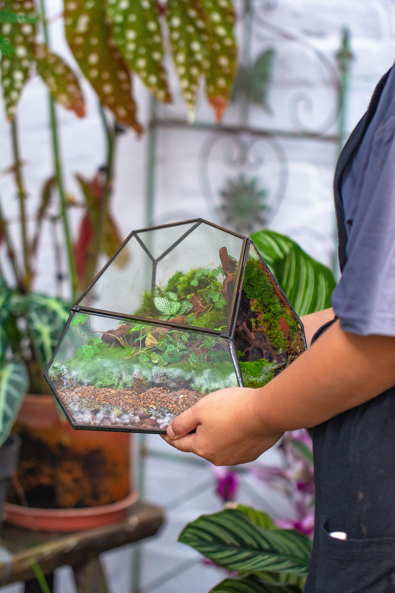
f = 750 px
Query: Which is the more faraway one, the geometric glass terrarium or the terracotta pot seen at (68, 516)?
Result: The terracotta pot
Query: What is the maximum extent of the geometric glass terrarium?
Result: 8.9 inches
